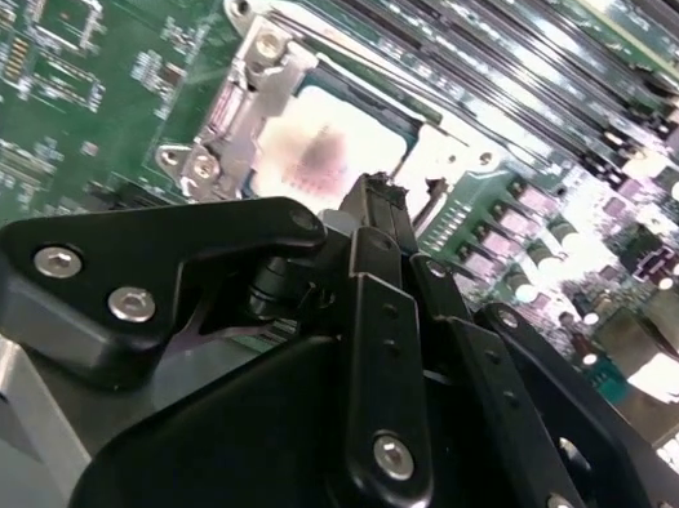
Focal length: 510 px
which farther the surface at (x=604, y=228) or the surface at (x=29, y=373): the surface at (x=604, y=228)
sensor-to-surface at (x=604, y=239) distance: 0.194 metres
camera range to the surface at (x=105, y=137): 0.172 metres
